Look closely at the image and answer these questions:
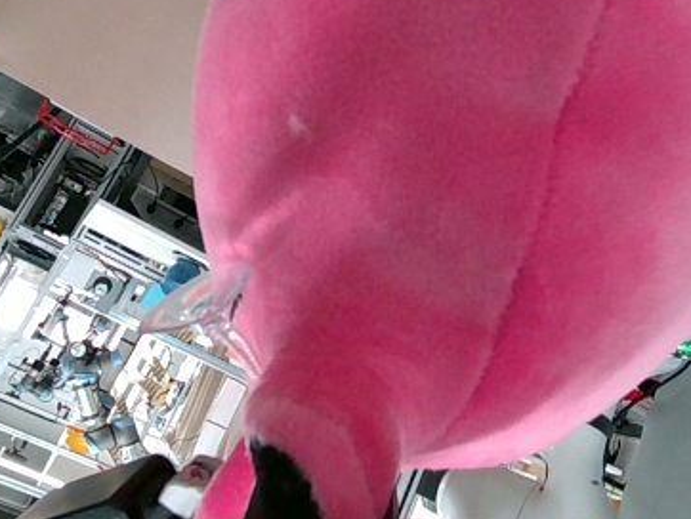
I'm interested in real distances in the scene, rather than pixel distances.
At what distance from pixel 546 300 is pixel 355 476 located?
1.92 inches

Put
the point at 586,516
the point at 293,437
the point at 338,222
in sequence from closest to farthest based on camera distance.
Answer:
the point at 293,437
the point at 338,222
the point at 586,516

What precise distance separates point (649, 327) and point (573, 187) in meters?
0.036

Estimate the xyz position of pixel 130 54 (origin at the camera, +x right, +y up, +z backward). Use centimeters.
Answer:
(-29.2, 28.0, -100.5)

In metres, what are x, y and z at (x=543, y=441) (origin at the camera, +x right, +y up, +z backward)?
(0.042, -0.039, -0.158)

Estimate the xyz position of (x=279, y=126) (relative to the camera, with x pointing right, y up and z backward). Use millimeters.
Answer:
(-13, 27, -151)

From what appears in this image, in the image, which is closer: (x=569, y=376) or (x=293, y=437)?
(x=293, y=437)

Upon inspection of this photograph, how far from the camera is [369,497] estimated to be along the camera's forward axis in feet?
0.408

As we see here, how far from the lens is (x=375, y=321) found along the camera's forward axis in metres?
0.141

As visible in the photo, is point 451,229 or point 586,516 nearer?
point 451,229

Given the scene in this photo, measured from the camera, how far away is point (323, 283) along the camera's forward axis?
144 millimetres

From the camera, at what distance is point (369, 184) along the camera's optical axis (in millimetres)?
143

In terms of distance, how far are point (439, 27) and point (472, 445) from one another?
0.083 meters

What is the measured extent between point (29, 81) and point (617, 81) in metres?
1.379

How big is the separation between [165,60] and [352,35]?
0.887 metres

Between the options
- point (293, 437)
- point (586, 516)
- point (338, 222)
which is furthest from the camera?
point (586, 516)

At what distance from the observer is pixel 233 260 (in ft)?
0.513

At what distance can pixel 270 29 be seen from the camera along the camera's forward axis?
151 mm

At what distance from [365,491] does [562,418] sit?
5.1 cm

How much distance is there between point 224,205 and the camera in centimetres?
15.8

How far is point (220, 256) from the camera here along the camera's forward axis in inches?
6.35

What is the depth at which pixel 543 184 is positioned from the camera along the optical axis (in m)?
0.136
